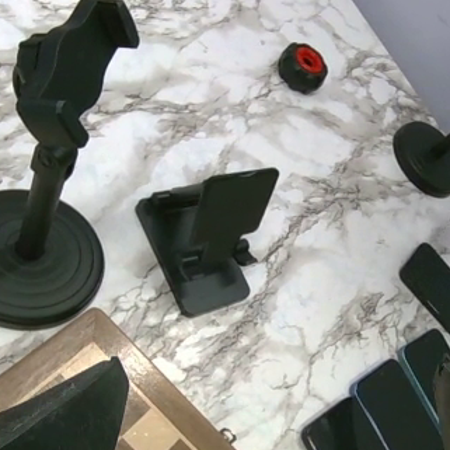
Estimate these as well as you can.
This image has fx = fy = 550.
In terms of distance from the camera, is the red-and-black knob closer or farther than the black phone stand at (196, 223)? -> farther
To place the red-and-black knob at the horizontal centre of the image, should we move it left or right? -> left
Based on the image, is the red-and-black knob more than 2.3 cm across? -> Yes.
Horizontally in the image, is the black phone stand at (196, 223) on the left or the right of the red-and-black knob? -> left
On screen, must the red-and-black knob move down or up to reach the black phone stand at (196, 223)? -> down
